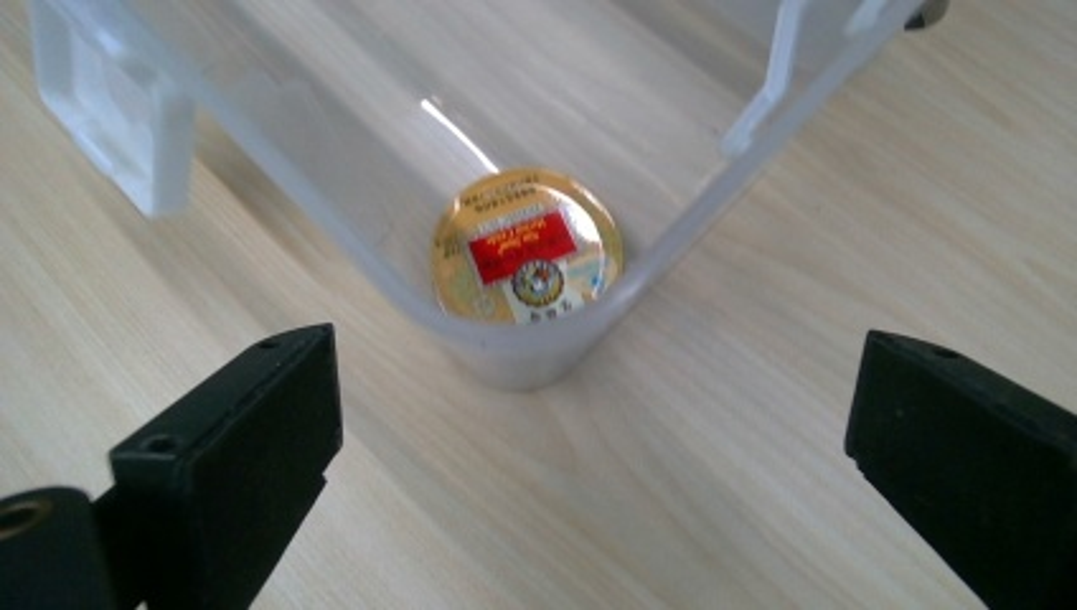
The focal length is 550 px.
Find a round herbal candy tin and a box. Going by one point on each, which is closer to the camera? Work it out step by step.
Round herbal candy tin: at (529, 250), depth ≈ 20.1 cm
Box: at (382, 100), depth ≈ 24.9 cm
Compare the depths: 20.1 < 24.9
Closer to the camera: round herbal candy tin
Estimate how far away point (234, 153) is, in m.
0.239
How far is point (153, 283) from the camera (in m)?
0.220
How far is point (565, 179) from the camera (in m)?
0.206
